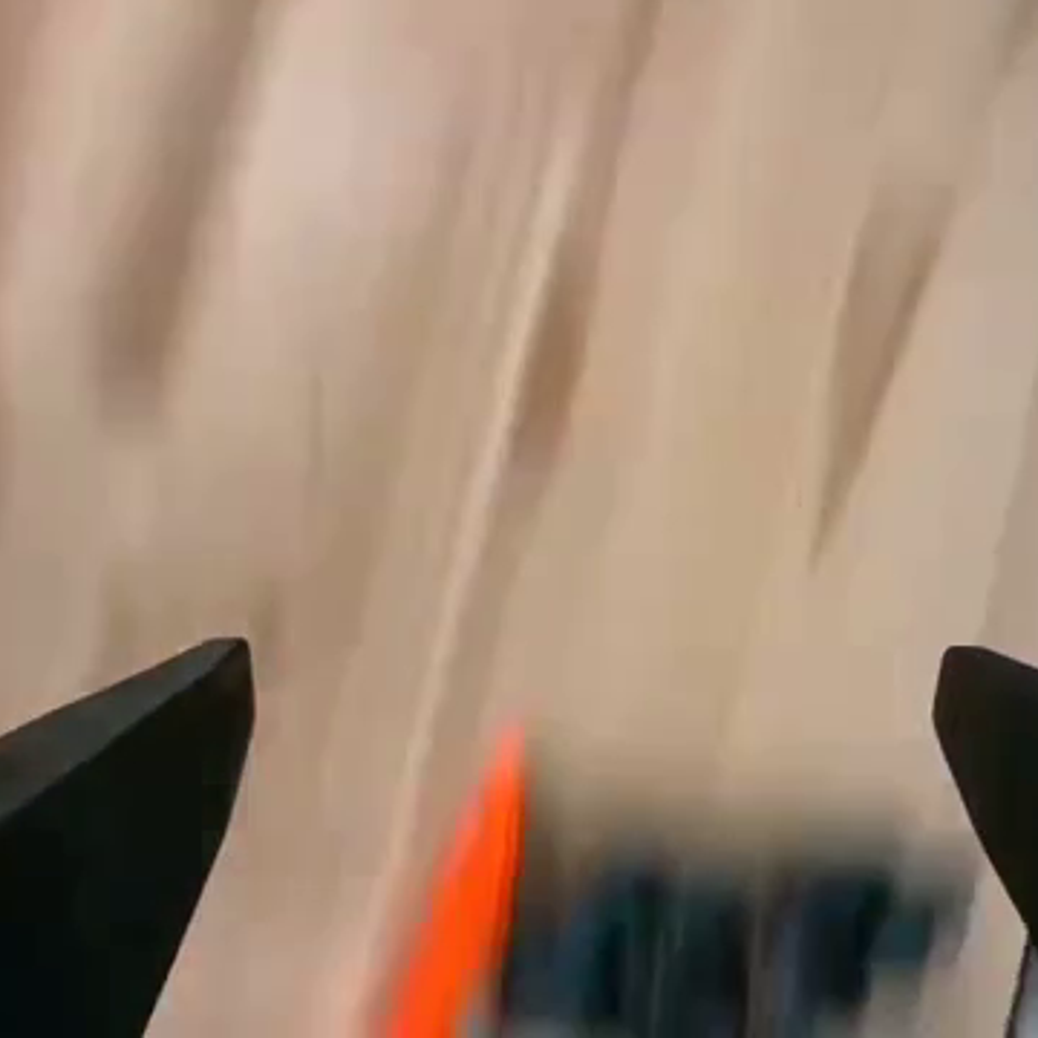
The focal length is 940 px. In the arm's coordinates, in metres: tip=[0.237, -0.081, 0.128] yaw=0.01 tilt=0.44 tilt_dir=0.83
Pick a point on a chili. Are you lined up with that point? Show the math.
Chili: pixel (471, 895)
Going straight down, the gripper lands at: (401, 583)
Error right in the image ~ 0.020 m
Error up in the image ~ -0.088 m
Image right, in the arm's axes = (cos(yaw), sin(yaw)) = (cos(0.01), sin(0.01)) = (1.000, 0.010)
Image up, in the arm's axes = (-sin(yaw), cos(yaw)) = (-0.010, 1.000)
Move = error right * image right + error up * image up = 0.020 * (1.000, 0.010) + (-0.088) * (-0.010, 1.000) = (0.021, -0.088) m
Target = tip + move = (0.237, -0.081) + (0.021, -0.088) = (0.258, -0.169) m
Length of the move = sqrt(0.021**2 + (-0.088)**2) = 0.090 m
Lined up (within 0.02 m)? 0.090 >= 0.02, so no
